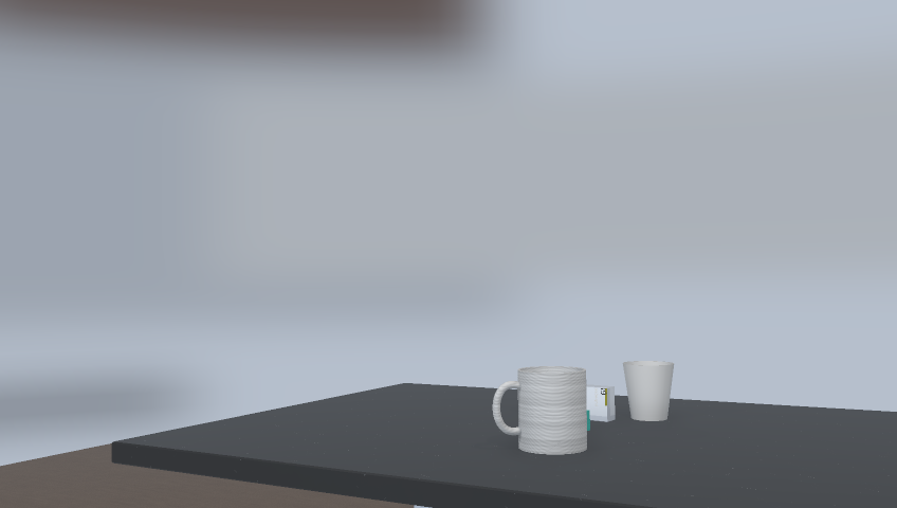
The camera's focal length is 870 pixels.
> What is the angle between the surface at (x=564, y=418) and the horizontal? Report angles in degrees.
90
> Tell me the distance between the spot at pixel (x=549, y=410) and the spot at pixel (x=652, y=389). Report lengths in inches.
11.9
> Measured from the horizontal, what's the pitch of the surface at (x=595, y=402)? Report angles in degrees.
90
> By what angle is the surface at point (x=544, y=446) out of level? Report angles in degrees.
90
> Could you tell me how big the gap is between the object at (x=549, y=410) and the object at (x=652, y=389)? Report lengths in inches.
8.1
